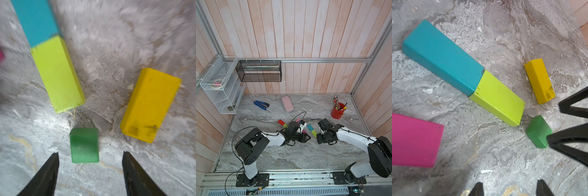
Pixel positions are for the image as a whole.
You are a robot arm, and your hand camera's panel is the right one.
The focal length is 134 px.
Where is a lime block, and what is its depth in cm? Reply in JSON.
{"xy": [498, 97], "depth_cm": 13.7}
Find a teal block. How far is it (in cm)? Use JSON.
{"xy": [442, 56], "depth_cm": 10.9}
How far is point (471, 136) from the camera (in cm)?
12.7
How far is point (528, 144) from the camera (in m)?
0.172
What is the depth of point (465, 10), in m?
0.150
